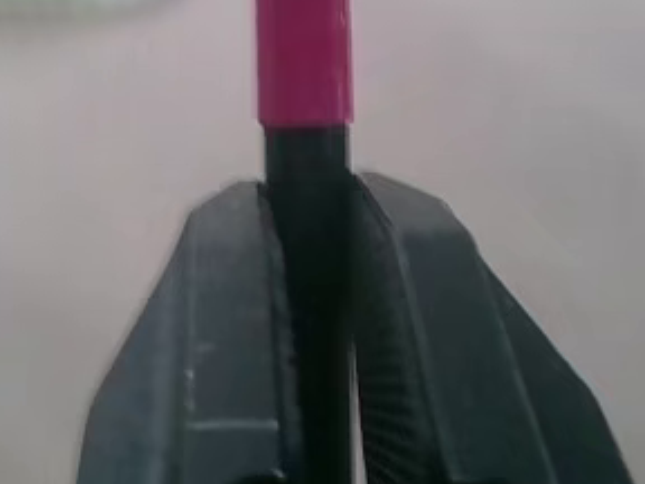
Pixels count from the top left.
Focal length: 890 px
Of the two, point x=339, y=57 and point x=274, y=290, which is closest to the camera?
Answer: point x=274, y=290
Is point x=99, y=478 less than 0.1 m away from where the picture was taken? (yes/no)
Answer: yes
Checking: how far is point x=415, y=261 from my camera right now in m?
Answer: 0.076 m
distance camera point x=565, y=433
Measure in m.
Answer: 0.065 m
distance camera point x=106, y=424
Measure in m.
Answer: 0.064 m
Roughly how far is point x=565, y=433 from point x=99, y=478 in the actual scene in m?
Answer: 0.033 m
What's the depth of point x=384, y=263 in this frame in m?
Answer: 0.078 m
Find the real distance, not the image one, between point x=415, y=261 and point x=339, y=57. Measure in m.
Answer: 0.029 m
